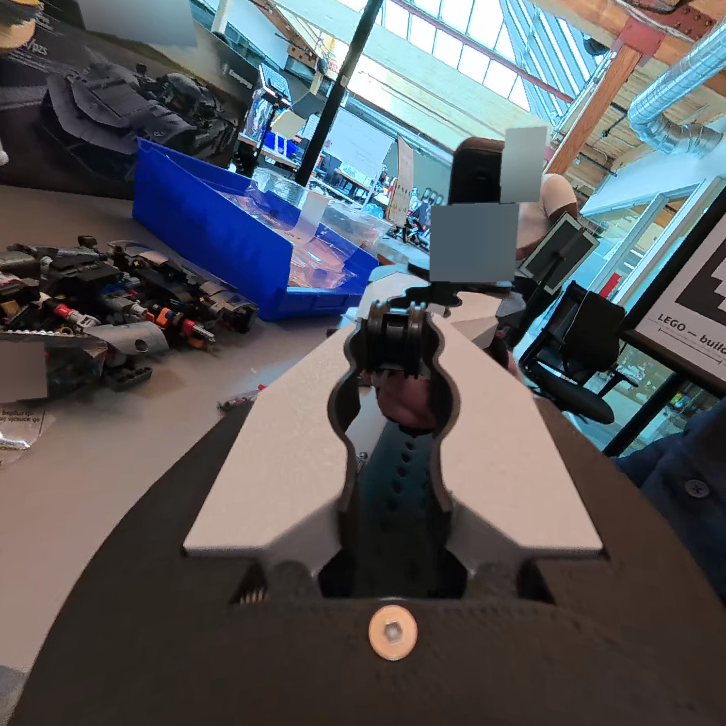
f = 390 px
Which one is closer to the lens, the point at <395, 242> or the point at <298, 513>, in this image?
the point at <298, 513>

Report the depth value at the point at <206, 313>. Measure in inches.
14 inches

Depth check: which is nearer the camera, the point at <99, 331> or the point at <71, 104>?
the point at <99, 331>

